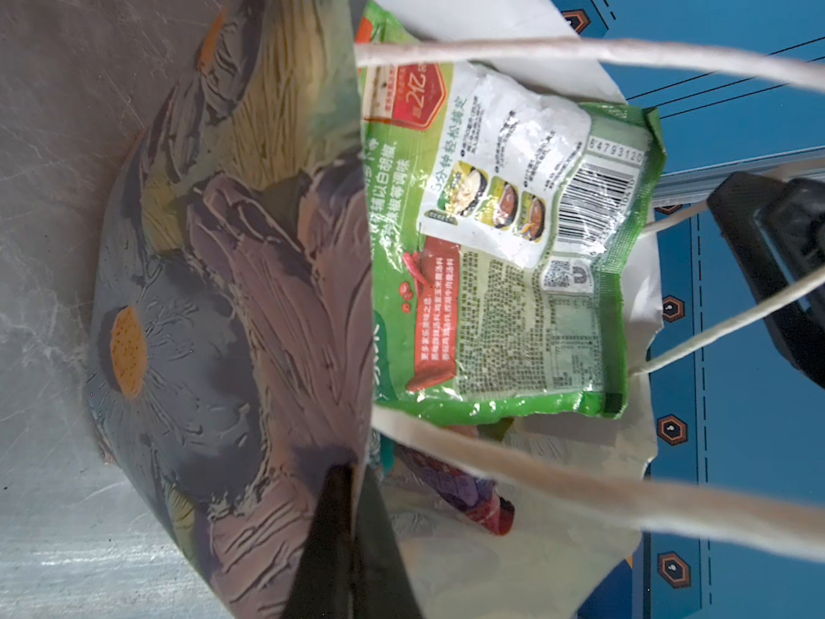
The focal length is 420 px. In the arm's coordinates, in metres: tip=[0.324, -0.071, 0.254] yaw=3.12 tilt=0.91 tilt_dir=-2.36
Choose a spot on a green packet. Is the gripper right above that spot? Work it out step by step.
Green packet: pixel (510, 179)
Going straight down, the gripper lands at: (110, 373)
Error right in the picture ≈ 0.073 m
Error up in the picture ≈ 0.081 m
Picture right, in the arm's axes = (cos(yaw), sin(yaw)) = (cos(3.12), sin(3.12)) = (-1.000, 0.022)
Picture up, in the arm's axes = (-sin(yaw), cos(yaw)) = (-0.022, -1.000)
Move = error right * picture right + error up * picture up = 0.073 * (-1.000, 0.022) + 0.081 * (-0.022, -1.000) = (-0.075, -0.079) m
Goal = tip + move = (0.324, -0.071) + (-0.075, -0.079) = (0.249, -0.150) m
Distance to move = sqrt((-0.075)^2 + (-0.079)^2) = 0.109 m
Lined up (within 0.02 m)? 0.109 >= 0.02, so no
